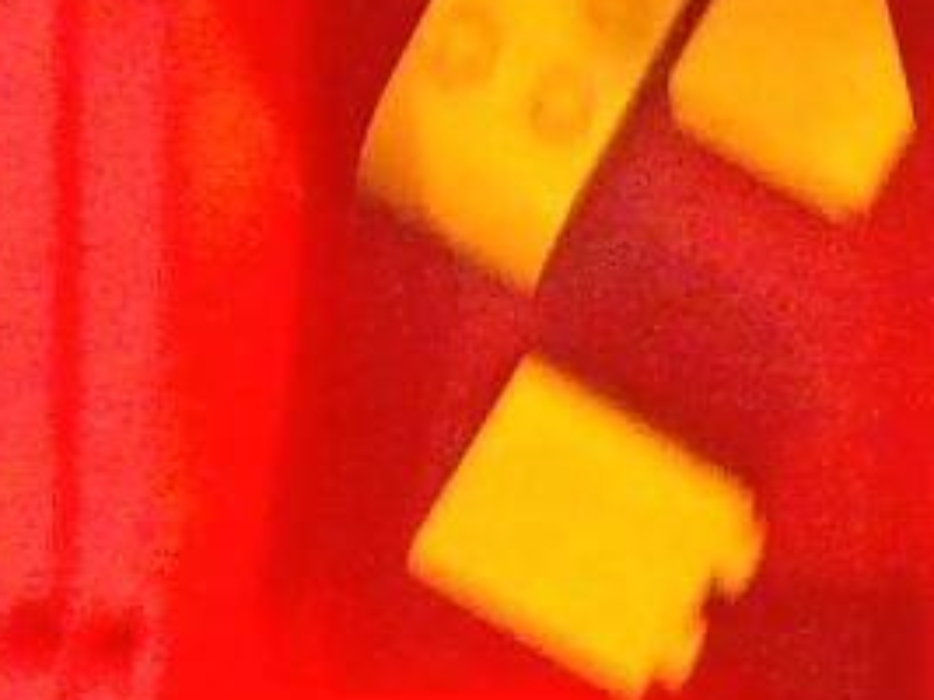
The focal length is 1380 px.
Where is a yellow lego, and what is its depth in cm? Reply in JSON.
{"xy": [578, 526], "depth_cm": 19.2}
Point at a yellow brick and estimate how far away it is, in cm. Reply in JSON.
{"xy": [788, 82], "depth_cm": 18.6}
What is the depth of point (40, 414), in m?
0.147
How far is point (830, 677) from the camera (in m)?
0.226
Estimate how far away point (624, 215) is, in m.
0.219
